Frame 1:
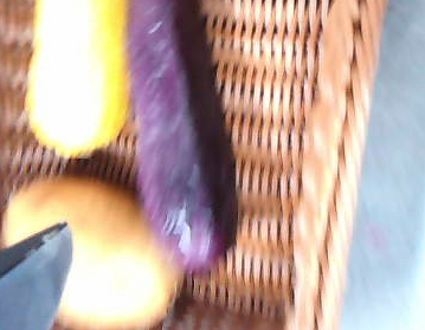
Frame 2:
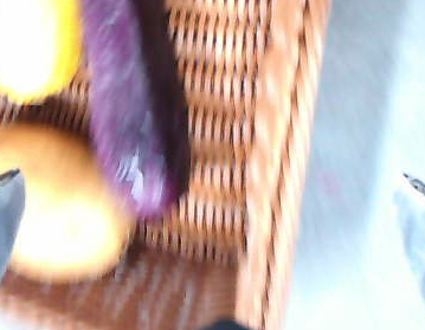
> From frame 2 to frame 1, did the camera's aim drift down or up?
Up.
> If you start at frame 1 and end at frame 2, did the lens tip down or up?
Down.
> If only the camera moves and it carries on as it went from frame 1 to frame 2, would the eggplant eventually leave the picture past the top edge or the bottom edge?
The top edge.
